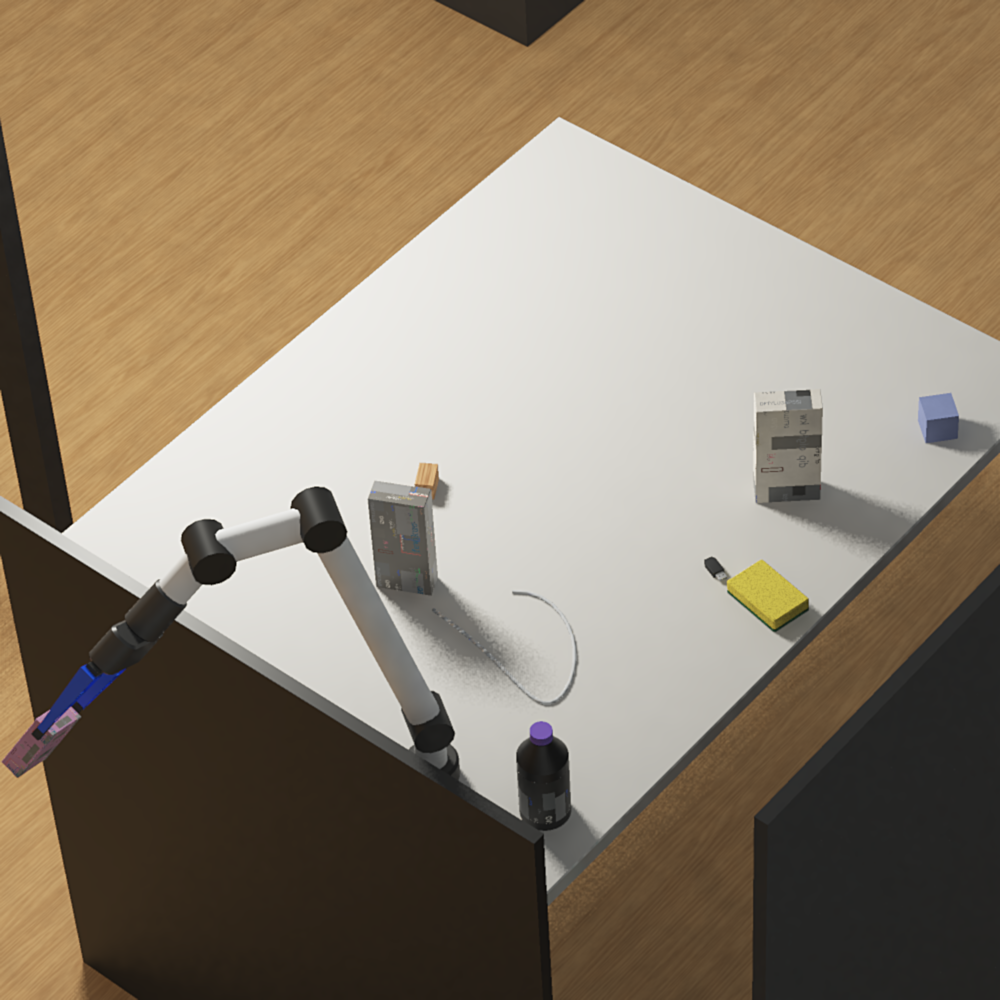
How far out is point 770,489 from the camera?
5339 millimetres

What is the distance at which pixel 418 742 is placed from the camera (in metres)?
4.941

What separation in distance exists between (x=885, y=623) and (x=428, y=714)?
65.05 inches

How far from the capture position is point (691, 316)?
5.623 meters

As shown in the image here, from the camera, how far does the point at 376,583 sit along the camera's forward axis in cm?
527.4

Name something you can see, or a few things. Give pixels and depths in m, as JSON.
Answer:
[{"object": "box", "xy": [403, 537], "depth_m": 5.190}, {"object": "USB stick", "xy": [715, 568], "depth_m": 5.263}]

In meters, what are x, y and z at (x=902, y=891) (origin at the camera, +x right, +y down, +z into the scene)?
(0.511, 0.497, 4.840)

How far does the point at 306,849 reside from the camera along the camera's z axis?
521.8 centimetres

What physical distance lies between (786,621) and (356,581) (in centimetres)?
75.2

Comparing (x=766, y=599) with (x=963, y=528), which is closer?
(x=766, y=599)

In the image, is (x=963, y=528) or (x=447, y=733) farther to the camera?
(x=963, y=528)

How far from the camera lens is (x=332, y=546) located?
463.1cm

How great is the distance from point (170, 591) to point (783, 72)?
303.8cm

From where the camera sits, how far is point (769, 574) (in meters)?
5.232

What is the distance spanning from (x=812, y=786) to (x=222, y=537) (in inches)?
30.81

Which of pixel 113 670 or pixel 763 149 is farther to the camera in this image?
pixel 763 149

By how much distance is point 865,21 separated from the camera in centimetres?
747.7

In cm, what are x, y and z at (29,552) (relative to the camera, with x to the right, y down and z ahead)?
(-64.6, 7.2, 523.3)
